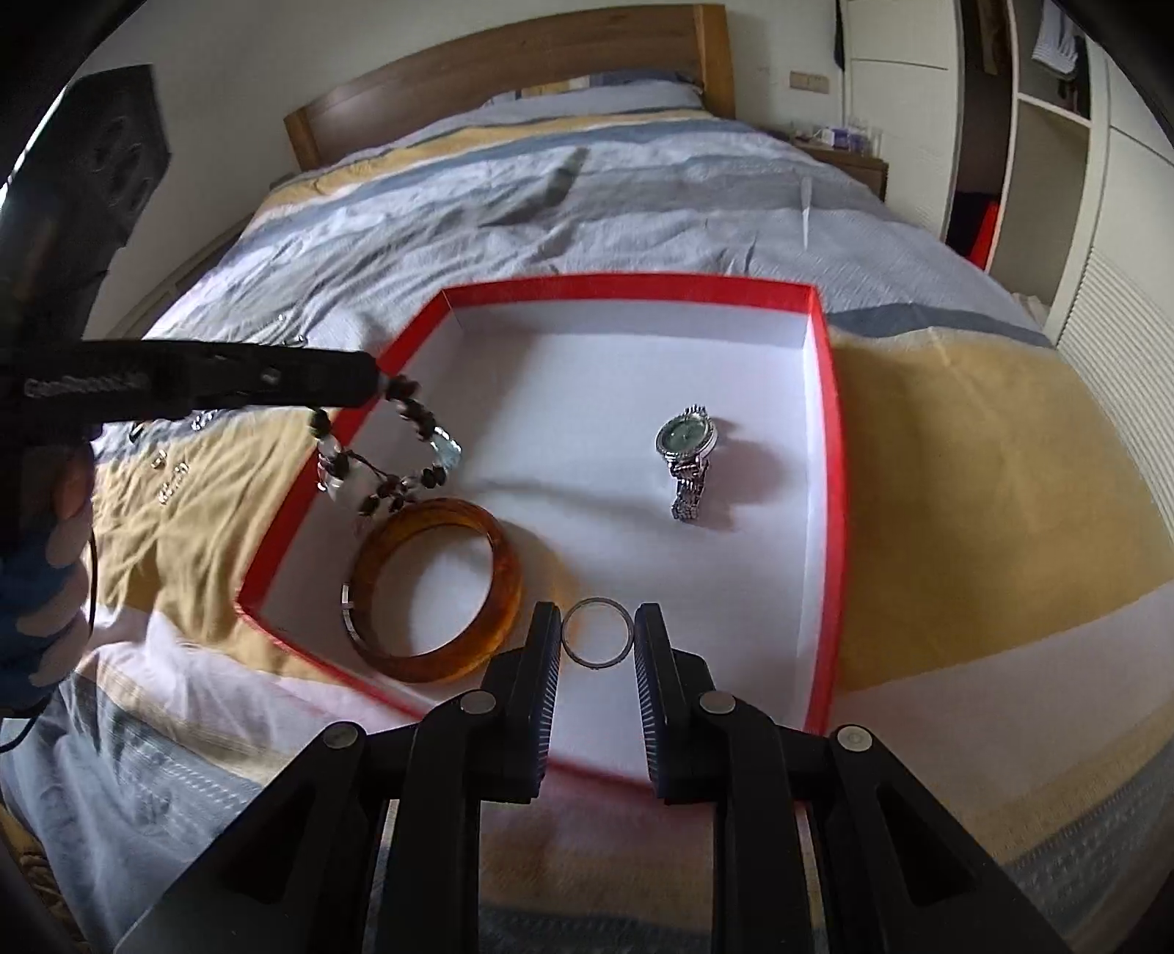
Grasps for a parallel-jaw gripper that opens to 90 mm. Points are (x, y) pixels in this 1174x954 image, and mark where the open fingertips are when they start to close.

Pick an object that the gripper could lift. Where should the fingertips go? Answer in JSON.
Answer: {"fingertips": [[639, 483], [740, 439]]}

